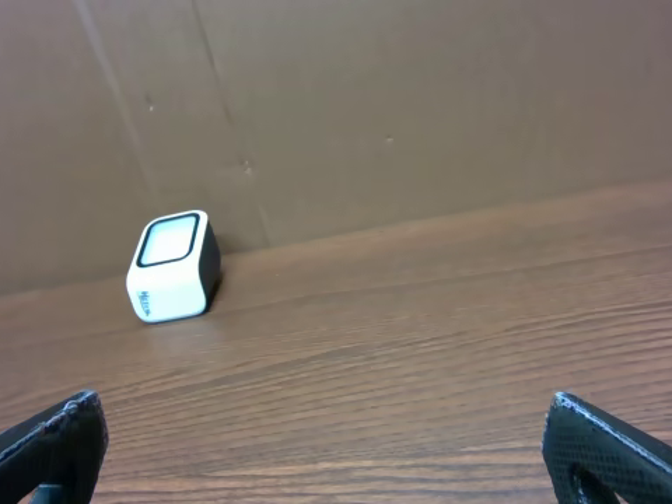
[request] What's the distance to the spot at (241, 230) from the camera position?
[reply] 25.8 in
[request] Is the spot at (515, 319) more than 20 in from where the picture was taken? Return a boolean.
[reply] False
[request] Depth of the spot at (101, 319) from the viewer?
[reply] 22.4 in
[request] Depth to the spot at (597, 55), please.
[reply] 20.8 in
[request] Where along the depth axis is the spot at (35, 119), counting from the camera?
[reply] 23.8 in
